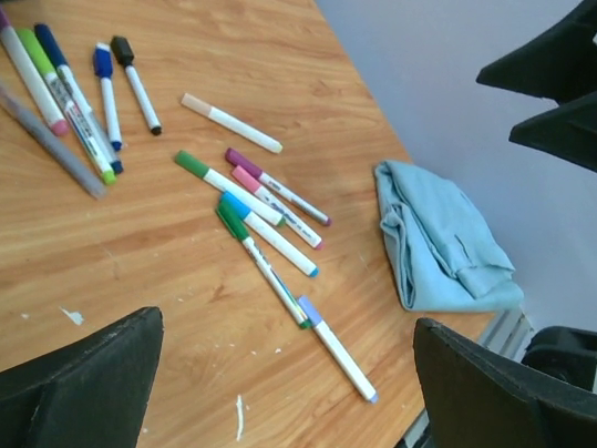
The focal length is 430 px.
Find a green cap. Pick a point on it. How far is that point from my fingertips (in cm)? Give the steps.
Where the fingertips would meet: at (286, 324), depth ≈ 14.9 cm
Green cap: at (184, 158), depth ≈ 39.3 cm
Ahead = object depth - fingertip depth = 39.3 - 14.9 = 24.4 cm
Right of the fingertips ≈ -9.4 cm
Down from the fingertips ≈ -12.0 cm
Distance = √(ahead² + right² + down²) = √(24.4² + (-9.4)² + (-12.0)²) = 28.8 cm
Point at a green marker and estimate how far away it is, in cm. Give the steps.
Position in the image: (226, 213)
Opposite edges: (219, 203), (308, 326)
Size in pixels = √((308 - 219)² + (326 - 203)²) = 152 px
Real size ≈ 14.0 cm
Depth = focal length · real size / size in pixels = 430 · 14.0 / 152 = 39.6 cm
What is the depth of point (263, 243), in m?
0.422
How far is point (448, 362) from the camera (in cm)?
11.6
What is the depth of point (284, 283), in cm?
40.4
